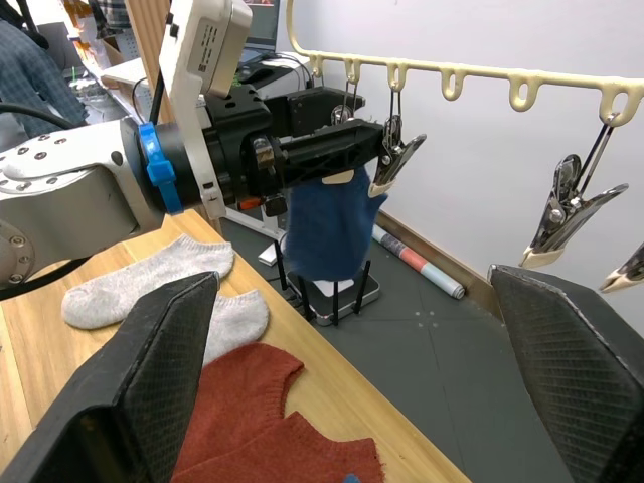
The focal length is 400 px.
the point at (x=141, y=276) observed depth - 0.439 m
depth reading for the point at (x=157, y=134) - 0.199 m
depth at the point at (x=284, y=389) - 0.331 m
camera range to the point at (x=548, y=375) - 0.078 m
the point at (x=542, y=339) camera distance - 0.081 m
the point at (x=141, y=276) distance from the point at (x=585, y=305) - 0.446 m
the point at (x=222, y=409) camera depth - 0.317 m
